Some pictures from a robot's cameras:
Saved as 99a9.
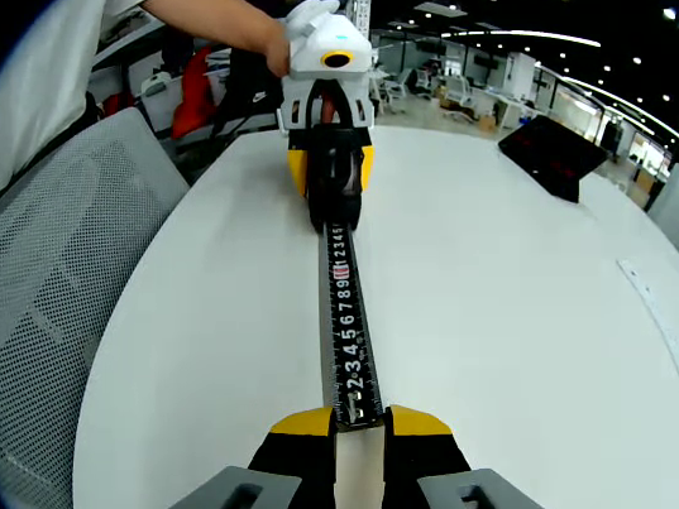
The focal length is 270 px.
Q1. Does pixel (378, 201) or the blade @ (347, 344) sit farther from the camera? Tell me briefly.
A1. Pixel (378, 201) is more distant.

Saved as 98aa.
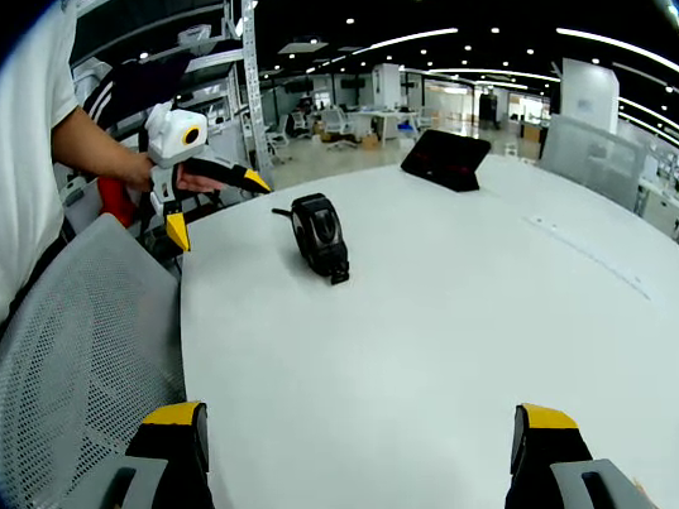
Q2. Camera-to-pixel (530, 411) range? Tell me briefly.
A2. Approximately 7.5 cm.

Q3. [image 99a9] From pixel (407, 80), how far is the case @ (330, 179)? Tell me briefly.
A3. It's about 551.3 cm.

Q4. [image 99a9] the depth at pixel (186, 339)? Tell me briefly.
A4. That's 15.5 cm.

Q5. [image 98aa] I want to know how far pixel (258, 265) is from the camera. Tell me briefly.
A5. Maybe 36.1 cm.

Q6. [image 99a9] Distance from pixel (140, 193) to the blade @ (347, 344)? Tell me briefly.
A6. Around 30.8 cm, point to point.

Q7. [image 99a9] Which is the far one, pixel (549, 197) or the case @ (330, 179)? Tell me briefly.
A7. Probably pixel (549, 197).

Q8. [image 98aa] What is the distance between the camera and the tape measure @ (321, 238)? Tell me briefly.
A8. Estimated at 30.3 cm.

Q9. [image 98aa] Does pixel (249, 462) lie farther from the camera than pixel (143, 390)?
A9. No.

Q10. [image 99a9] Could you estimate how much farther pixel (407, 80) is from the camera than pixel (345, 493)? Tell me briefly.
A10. Depth difference is 426.1 cm.

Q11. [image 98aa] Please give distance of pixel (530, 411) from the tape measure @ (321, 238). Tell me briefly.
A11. About 26.1 cm apart.

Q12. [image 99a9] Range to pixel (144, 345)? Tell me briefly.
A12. Around 14.8 cm.

